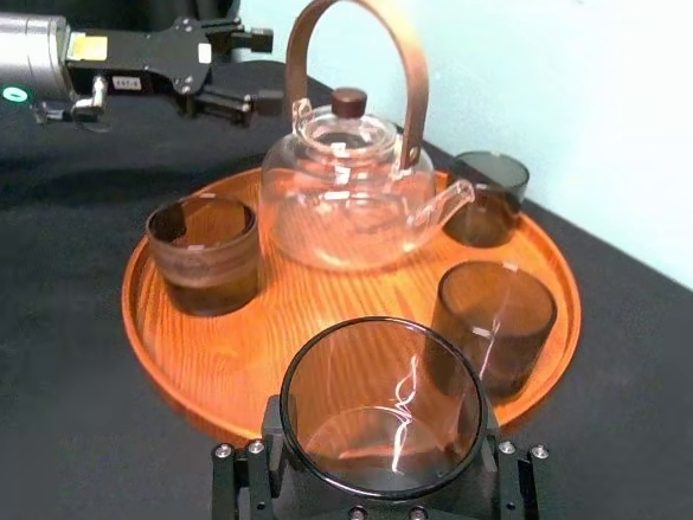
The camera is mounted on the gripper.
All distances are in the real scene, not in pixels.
Based on this photo, what's the distance between the point at (194,310) and the point at (104,294)?
Approximately 8.0cm.
Between the point at (482,198) and the point at (380,159), how far is it?
Approximately 9.5cm.
Point to the tray.
(334,297)
